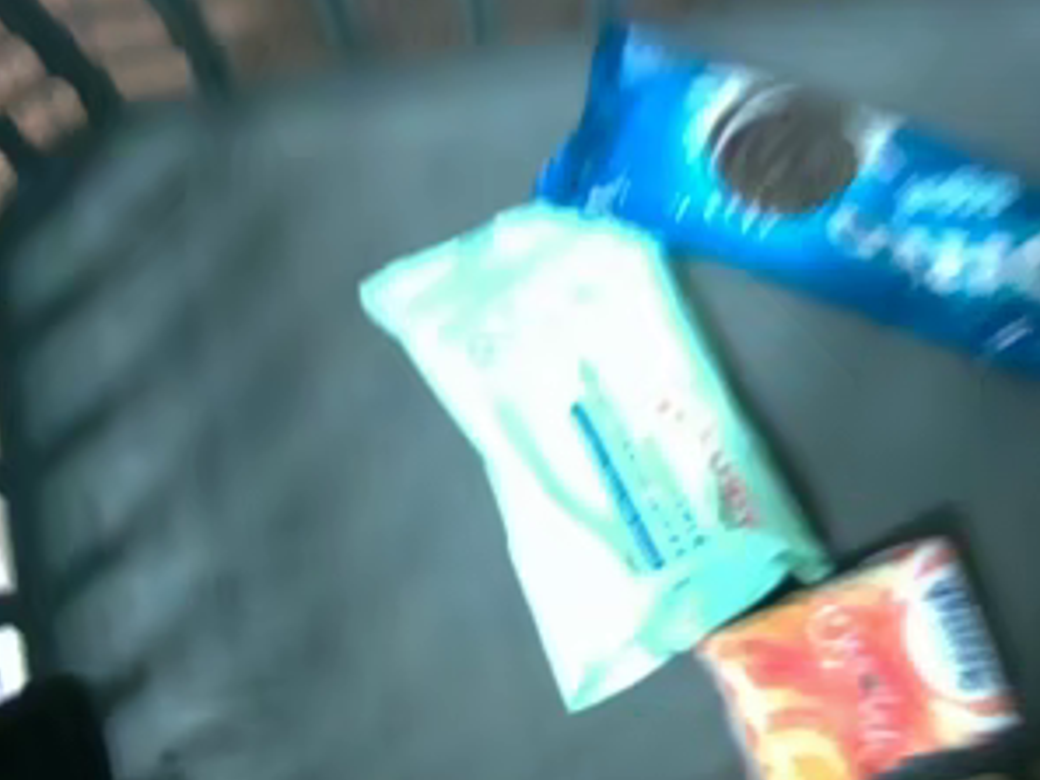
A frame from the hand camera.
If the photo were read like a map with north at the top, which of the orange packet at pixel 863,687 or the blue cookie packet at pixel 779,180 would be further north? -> the blue cookie packet
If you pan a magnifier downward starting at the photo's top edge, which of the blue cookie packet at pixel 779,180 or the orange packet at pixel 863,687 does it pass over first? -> the blue cookie packet
